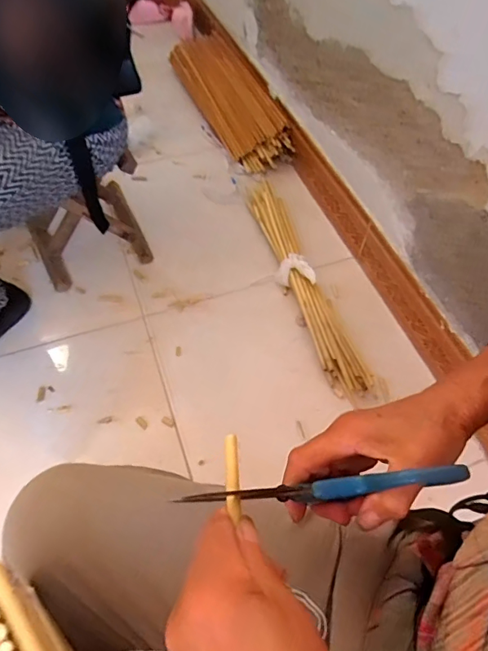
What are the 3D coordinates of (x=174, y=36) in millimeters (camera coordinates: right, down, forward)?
(-223, -924, 1431)

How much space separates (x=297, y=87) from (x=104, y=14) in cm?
49.4

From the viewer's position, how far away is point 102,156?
2.395ft

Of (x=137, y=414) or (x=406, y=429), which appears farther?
(x=137, y=414)

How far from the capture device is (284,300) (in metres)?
0.93

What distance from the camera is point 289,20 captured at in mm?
971

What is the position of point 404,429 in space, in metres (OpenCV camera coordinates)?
(0.098, 0.063, 0.274)

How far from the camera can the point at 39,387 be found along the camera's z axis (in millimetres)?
803

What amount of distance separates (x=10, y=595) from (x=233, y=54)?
135.0 cm

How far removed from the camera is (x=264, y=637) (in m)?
0.18

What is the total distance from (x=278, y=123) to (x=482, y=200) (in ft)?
1.97

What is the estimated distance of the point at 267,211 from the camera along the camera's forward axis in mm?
1005

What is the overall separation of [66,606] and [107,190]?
871mm

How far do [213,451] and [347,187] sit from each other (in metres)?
0.60

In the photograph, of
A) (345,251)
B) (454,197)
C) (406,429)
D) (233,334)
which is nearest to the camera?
(406,429)

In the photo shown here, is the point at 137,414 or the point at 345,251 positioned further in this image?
the point at 345,251

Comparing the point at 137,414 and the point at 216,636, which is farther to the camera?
the point at 137,414

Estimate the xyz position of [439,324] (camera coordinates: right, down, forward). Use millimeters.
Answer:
(344, -2, 787)

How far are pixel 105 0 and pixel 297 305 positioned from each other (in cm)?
59.3

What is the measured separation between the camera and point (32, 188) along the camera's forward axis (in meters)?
0.65

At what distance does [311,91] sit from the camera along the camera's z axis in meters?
0.97

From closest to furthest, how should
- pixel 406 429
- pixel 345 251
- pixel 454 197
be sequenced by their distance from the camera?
pixel 406 429, pixel 454 197, pixel 345 251

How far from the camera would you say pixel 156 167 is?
3.726ft
